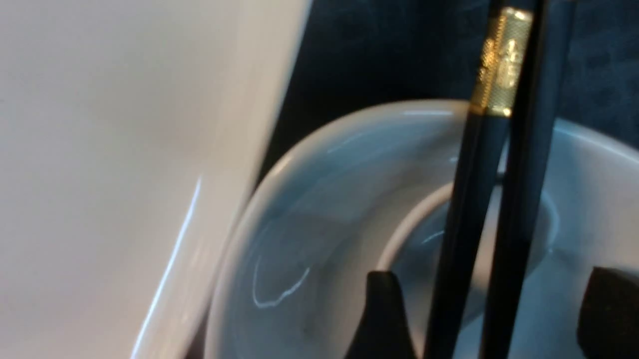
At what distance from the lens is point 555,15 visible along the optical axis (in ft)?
0.34

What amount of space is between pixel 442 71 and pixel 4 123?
5.11 inches

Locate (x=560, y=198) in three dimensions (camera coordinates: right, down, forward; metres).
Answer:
(0.068, 0.003, 0.133)

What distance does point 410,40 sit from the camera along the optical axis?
132mm

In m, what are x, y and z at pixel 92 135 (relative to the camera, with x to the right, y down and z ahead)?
(-0.070, -0.016, 0.135)

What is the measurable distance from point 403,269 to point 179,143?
0.08 meters

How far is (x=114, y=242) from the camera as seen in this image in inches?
5.73

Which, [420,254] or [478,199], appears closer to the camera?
[478,199]

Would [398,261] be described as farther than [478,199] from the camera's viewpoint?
Yes

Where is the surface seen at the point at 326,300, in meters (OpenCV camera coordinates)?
(-0.001, 0.038, 0.153)

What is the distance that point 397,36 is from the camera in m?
0.13

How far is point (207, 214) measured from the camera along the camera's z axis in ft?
0.47

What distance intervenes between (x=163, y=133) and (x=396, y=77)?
0.07 meters

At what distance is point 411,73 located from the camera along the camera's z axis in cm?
13.5

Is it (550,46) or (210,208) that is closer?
(550,46)

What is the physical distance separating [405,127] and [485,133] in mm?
22

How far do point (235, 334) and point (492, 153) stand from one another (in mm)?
89

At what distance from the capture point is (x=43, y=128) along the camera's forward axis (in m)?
0.13

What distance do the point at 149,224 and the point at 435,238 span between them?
0.09 m

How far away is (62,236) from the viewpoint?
144mm

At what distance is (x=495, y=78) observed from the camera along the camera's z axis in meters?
0.11
